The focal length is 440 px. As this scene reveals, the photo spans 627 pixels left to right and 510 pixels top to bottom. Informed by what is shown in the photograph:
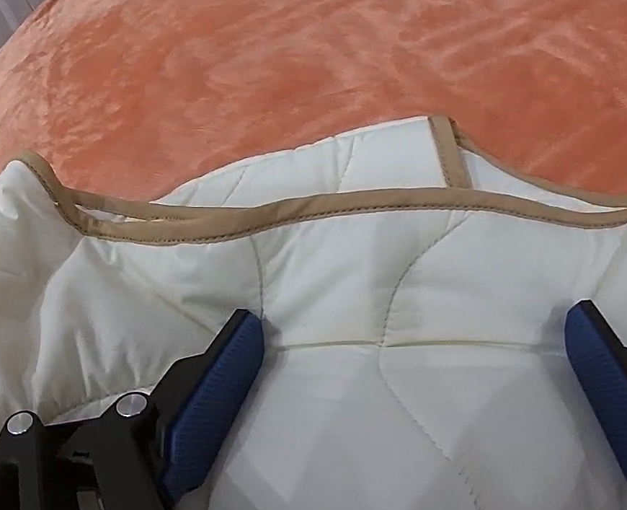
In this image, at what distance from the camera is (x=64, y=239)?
0.444ft

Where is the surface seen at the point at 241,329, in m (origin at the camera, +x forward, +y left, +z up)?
(0.107, 0.018, -0.018)

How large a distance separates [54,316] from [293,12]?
0.669 ft

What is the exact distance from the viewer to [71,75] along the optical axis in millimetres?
253

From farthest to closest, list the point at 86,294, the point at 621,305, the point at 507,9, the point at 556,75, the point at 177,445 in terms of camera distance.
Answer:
the point at 507,9 → the point at 556,75 → the point at 86,294 → the point at 621,305 → the point at 177,445

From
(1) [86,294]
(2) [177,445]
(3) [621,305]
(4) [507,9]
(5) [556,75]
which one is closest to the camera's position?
(2) [177,445]

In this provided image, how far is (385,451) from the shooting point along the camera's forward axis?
0.094 meters

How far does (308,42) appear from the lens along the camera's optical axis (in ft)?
0.691

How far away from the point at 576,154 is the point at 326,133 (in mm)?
99

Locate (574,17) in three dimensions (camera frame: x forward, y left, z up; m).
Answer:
(0.179, -0.134, 0.124)

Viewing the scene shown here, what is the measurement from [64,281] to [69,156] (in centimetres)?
11.3

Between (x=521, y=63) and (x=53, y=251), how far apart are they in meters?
0.204

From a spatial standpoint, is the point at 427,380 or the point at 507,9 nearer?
the point at 427,380

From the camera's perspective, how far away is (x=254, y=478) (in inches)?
3.69

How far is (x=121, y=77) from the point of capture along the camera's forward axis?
23.4 centimetres

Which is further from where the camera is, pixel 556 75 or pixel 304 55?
pixel 304 55

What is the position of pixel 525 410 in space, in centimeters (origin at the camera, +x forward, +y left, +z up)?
(9.1, -4.7, -3.8)

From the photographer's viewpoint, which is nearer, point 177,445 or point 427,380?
point 177,445

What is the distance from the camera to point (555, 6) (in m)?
0.187

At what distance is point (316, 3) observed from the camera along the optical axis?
0.756 feet

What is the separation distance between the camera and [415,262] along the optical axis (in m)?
0.114

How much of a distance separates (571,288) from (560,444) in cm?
4.2

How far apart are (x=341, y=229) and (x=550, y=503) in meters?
0.088
